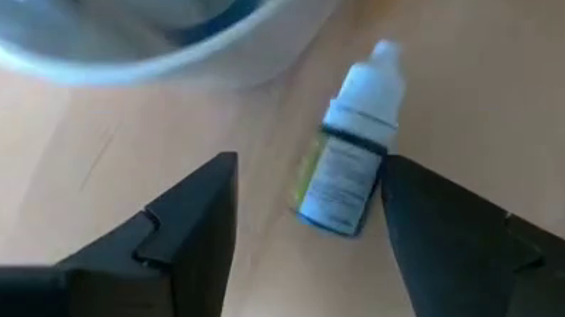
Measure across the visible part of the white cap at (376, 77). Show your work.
True size ≈ 1.5 cm
Edge pixels: (350, 68), (405, 88)
Size in the image = √((405 − 350)² + (88 − 68)²) = 59 px
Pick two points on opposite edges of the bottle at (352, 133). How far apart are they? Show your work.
True size ≈ 1.8 cm
Edge pixels: (323, 122), (391, 148)
Size in the image = √((391 − 323)² + (148 − 122)²) = 73 px
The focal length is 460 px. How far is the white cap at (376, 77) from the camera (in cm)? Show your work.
Distance from the camera = focal length × true size ÷ size in the image = 460 × 1.5 ÷ 59 = 11.7 cm
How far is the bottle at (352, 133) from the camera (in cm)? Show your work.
Distance from the camera = focal length × true size ÷ size in the image = 460 × 1.8 ÷ 73 = 11.3 cm
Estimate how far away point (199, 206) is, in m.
0.075
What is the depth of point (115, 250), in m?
0.061
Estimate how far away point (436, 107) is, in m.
0.126
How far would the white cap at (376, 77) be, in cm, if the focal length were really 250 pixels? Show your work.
Distance from the camera = focal length × true size ÷ size in the image = 250 × 1.5 ÷ 59 = 6.4 cm
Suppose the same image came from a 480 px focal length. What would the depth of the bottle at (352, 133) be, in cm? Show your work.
Distance from the camera = focal length × true size ÷ size in the image = 480 × 1.8 ÷ 73 = 11.8 cm
